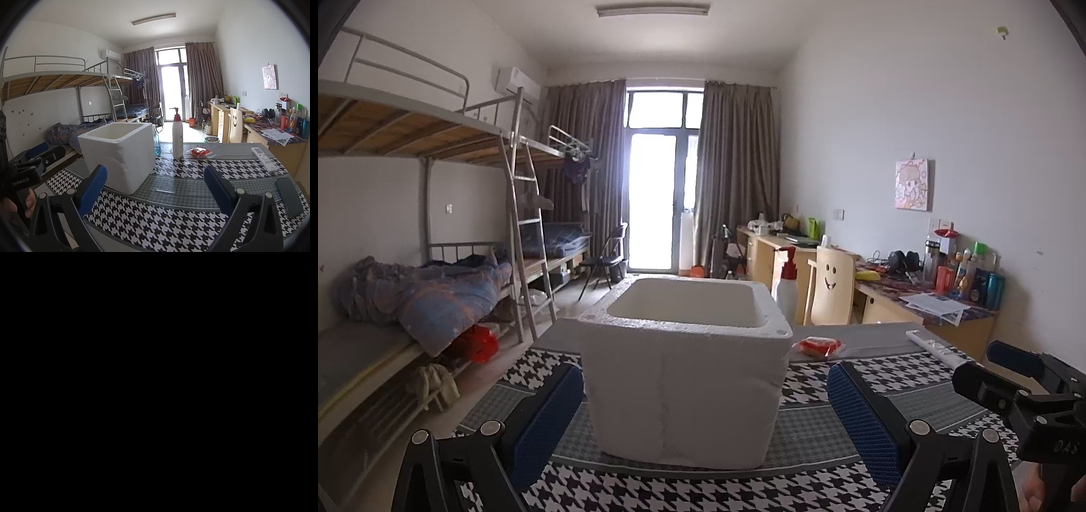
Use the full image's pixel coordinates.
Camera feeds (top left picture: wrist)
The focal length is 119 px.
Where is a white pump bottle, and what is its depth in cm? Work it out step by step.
Position in the image: (178, 140)
Edge pixels: (177, 108), (177, 159)
Size in pixels = 159 − 108 = 51 px
Real size ≈ 19.7 cm
Depth = focal length × real size / size in pixels = 119 × 19.7 / 51 = 46.0 cm
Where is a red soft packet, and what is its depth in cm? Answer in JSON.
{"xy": [200, 152], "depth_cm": 44.3}
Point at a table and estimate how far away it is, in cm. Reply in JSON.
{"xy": [174, 209], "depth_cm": 23.6}
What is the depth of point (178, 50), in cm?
334.9
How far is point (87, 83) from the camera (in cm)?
213.8
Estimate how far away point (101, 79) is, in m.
2.132
